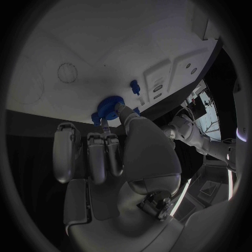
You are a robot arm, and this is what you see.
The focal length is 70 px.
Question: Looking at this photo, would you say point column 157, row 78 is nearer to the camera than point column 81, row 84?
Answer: no

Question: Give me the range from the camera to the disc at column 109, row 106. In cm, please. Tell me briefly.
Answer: Looks like 12.9 centimeters.

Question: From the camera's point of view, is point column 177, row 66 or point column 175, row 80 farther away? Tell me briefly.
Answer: Farther: point column 175, row 80

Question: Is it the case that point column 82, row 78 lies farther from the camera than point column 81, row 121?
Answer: no

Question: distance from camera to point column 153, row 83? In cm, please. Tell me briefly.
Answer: Maybe 12.2 centimeters.

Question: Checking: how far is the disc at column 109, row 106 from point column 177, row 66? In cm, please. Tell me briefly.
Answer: About 14.6 centimeters.

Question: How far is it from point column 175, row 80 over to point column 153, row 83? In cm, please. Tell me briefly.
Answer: Just about 7.5 centimeters.

